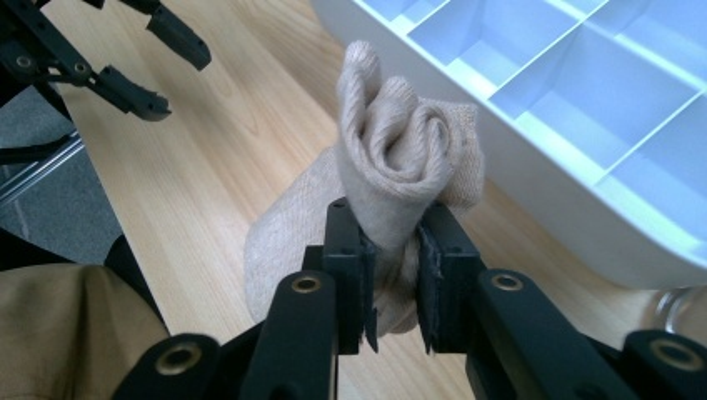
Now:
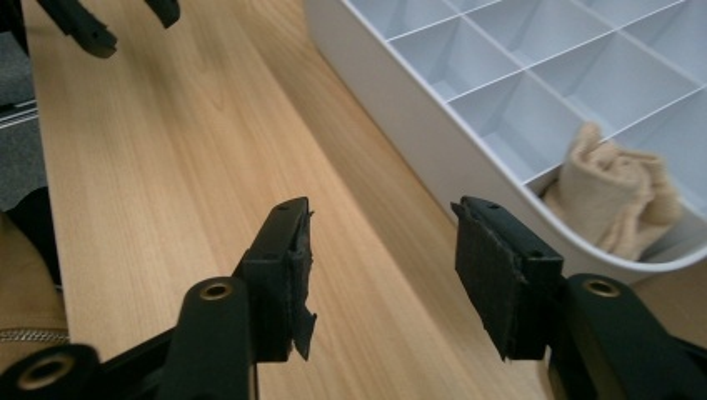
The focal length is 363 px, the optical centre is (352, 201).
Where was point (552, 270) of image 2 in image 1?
on the gripper
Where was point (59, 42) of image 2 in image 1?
[94, 104]
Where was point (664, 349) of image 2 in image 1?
on the gripper
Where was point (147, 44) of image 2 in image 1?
[168, 79]
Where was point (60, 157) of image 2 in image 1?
[131, 218]
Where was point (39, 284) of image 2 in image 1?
[152, 333]
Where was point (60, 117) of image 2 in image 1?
[118, 178]
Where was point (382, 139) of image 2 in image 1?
hidden
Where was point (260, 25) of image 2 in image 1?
[269, 25]
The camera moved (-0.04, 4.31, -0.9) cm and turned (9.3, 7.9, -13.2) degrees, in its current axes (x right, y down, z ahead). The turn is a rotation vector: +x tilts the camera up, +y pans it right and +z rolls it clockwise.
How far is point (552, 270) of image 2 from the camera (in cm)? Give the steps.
In image 1: it moves with the camera, so can't triangulate
Depth by eye ≈ 6.7 cm
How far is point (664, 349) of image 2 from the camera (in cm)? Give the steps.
In image 1: it moves with the camera, so can't triangulate
Depth by eye ≈ 5.1 cm
